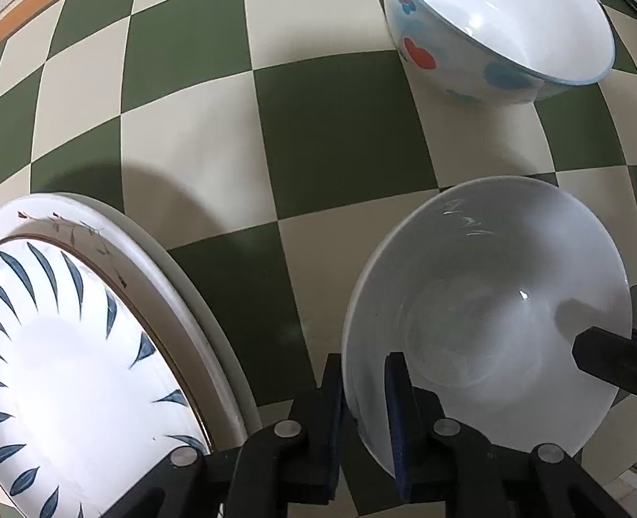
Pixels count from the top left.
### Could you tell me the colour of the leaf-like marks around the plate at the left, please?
Dark blue

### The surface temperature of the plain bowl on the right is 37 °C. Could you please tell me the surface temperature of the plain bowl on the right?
The surface temperature of the plain bowl is 37 °C.

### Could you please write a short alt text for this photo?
Black gripper jaws reach over bowls and a stack of dishes on a checked surface.

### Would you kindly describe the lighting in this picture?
The lighting is fairly soft, with visible shadows and small bright reflections on the glazed dishes.

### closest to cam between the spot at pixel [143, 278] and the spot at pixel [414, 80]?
the spot at pixel [143, 278]

